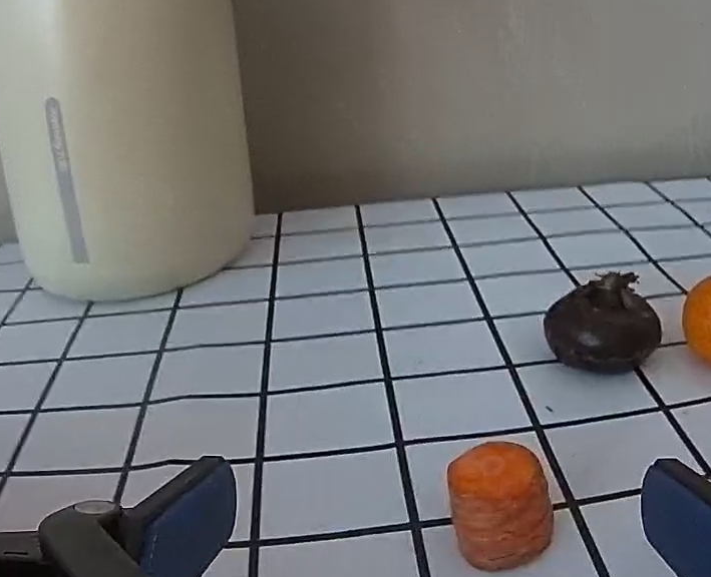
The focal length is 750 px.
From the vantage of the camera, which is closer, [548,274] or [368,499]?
[368,499]

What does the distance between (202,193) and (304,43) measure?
0.485ft

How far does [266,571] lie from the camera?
20.1 centimetres

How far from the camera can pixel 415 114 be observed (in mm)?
480

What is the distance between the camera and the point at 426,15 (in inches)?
17.88

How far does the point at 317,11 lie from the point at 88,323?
0.239 metres

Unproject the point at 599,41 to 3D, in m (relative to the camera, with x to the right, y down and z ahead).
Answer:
(0.160, -0.166, 0.463)

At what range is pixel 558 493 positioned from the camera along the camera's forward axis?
219mm

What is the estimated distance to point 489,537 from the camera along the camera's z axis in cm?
18.9

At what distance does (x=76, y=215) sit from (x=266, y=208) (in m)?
0.176

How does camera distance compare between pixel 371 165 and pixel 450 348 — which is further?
pixel 371 165

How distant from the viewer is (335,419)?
267mm

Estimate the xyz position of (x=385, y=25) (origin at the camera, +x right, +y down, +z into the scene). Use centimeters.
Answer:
(1.7, -16.6, 45.5)

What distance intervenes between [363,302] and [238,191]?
3.83 inches

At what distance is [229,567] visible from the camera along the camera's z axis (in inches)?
8.01

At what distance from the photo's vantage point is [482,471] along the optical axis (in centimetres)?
19.5

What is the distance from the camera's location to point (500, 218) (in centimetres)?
42.7

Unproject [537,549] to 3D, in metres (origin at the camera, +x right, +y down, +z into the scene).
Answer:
(0.049, 0.072, 0.194)

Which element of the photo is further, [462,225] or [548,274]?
[462,225]

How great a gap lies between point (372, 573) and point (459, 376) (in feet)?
0.344

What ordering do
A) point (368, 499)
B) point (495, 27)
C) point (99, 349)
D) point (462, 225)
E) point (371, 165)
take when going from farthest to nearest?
point (371, 165)
point (495, 27)
point (462, 225)
point (99, 349)
point (368, 499)

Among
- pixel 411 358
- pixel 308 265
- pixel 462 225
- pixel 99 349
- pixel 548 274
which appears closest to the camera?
pixel 411 358

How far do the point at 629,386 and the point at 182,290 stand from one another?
223mm
